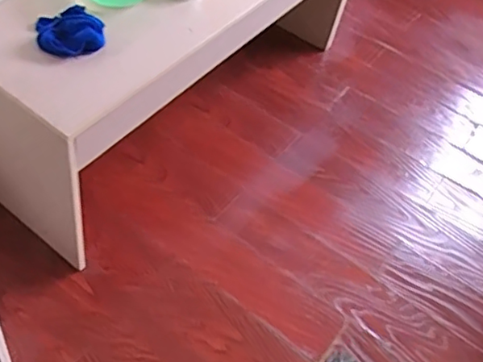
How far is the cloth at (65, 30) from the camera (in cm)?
120.7
